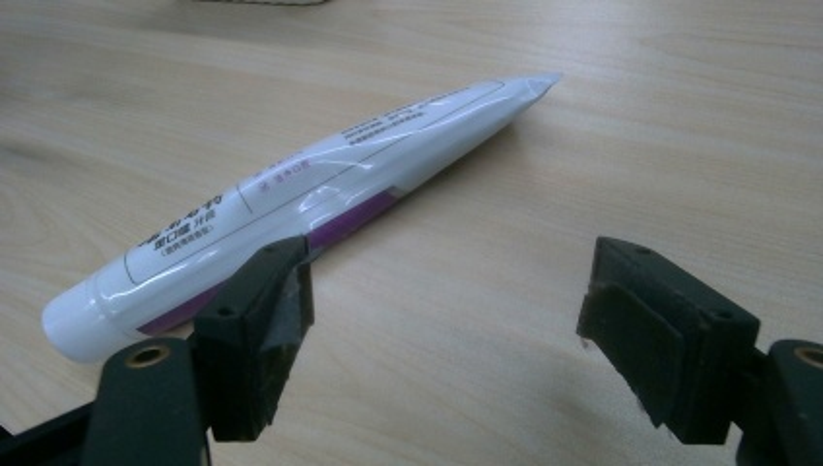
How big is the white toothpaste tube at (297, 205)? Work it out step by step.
Physical size ≈ 19.6 cm
Endpoints: (49, 337), (549, 73)
Size in the image = √((549 - 49)² + (337 - 73)²) = 565 px
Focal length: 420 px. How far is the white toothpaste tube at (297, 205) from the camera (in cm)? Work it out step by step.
Distance from the camera = focal length · physical size / size in the image = 420 · 19.6 / 565 = 14.6 cm
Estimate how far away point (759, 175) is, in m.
0.148
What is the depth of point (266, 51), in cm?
24.7
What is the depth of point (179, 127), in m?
0.224
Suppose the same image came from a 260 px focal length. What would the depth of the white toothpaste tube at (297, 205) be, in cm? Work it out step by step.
Distance from the camera = focal length · physical size / size in the image = 260 · 19.6 / 565 = 9.0 cm
